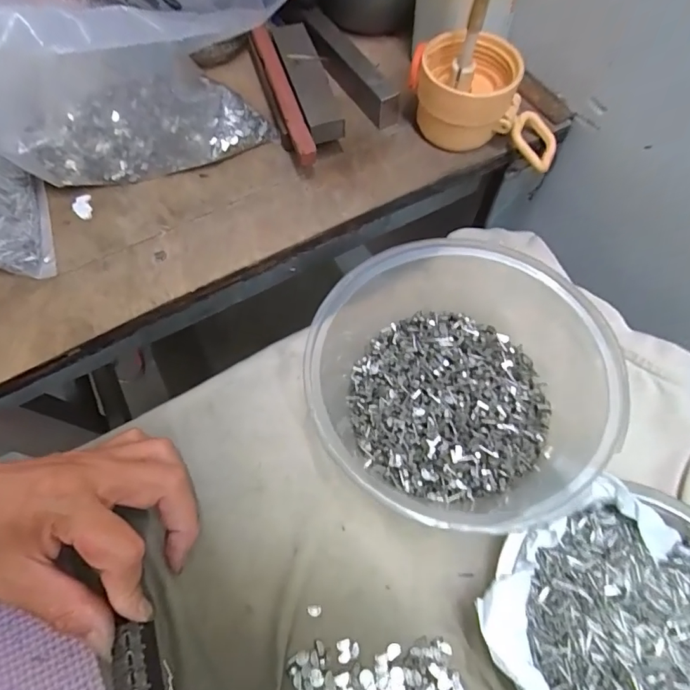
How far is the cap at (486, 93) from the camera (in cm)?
31.1
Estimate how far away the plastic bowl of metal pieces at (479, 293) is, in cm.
24.0
